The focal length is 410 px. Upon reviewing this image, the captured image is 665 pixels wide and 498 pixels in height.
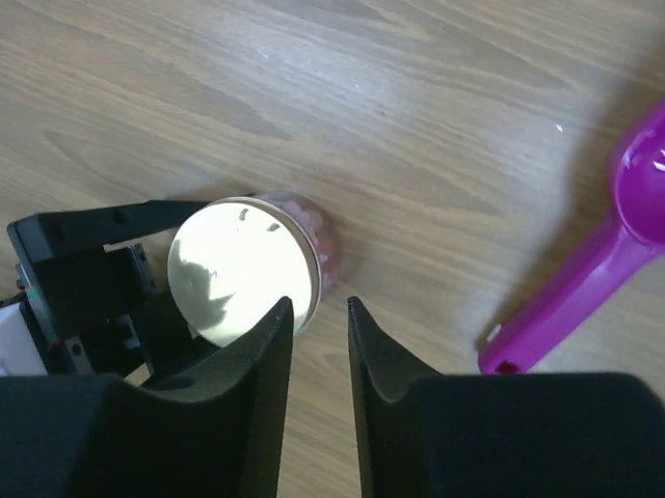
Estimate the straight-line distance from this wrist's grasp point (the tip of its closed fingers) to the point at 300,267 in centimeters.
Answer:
5.5

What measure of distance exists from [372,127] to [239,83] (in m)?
0.089

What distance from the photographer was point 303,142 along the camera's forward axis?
9.98 inches

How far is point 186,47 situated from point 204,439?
0.269 metres

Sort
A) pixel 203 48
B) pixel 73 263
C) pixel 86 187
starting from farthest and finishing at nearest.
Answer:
pixel 86 187 → pixel 203 48 → pixel 73 263

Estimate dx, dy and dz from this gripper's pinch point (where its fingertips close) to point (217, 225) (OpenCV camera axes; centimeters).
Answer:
(-5.4, -3.3, 5.8)

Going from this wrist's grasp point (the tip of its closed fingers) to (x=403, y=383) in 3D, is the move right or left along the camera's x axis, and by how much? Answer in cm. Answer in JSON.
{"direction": "right", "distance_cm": 1.8}

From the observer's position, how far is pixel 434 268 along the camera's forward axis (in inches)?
9.91

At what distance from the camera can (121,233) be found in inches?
8.55

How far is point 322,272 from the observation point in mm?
227

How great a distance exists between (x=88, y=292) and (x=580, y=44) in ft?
0.933

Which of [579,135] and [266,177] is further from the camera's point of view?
[266,177]

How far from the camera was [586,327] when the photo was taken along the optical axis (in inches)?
9.34

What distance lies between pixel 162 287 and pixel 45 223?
0.419 ft

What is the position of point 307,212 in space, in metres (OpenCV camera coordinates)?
(-0.016, -0.023, 0.237)

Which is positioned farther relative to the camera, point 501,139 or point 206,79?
point 206,79

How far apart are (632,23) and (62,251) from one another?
29.6 centimetres

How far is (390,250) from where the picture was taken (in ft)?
0.840

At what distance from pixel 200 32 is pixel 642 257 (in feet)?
0.901

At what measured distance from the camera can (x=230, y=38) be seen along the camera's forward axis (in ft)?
0.818

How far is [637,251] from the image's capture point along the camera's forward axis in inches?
7.28

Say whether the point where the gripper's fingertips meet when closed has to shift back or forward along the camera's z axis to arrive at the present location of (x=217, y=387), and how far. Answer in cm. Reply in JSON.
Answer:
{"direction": "back", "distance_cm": 7.8}

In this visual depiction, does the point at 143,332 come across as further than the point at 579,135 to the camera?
Yes

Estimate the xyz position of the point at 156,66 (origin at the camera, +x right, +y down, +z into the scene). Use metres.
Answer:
(-0.118, -0.122, 0.266)

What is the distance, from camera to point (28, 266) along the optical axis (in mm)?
188

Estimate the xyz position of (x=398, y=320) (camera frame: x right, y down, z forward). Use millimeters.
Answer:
(41, 45, 266)

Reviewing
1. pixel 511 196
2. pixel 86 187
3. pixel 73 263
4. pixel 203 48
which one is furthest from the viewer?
pixel 86 187
